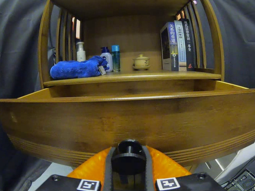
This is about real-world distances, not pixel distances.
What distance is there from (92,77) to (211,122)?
0.332m

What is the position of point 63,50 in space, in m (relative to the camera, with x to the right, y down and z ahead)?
(-0.265, -0.213, 0.445)

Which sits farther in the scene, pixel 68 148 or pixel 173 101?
pixel 68 148

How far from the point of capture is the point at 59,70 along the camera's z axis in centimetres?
34.9

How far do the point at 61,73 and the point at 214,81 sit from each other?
469mm

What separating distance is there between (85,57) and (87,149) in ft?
1.760

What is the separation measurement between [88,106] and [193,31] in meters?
0.522

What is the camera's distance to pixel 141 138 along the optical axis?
0.147m

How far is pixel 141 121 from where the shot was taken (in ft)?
0.464

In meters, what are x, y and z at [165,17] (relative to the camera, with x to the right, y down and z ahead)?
(0.213, -0.512, 0.562)

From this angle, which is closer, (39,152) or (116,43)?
(39,152)

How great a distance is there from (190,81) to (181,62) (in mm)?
110

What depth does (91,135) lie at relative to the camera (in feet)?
0.489

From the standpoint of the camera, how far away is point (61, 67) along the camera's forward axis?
1.145 feet

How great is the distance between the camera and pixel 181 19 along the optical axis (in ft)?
1.330

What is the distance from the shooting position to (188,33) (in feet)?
1.383

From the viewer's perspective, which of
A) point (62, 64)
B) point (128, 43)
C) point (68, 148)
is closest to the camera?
point (68, 148)

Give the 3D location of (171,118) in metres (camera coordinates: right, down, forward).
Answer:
(0.052, 0.030, 0.139)

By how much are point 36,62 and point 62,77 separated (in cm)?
81.5

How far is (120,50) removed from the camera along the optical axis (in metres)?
0.637

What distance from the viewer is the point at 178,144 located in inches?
5.84

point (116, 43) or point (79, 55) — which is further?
point (116, 43)

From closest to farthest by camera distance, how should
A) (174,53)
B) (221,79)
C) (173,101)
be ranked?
(173,101)
(221,79)
(174,53)
